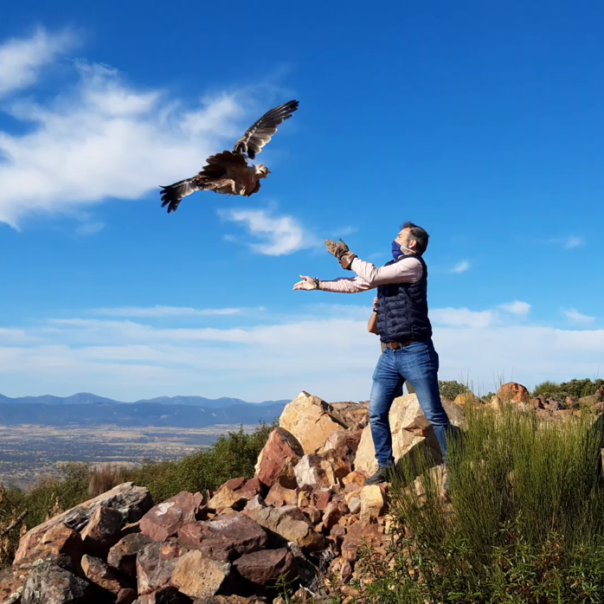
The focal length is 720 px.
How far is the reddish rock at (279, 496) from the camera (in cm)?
681.8
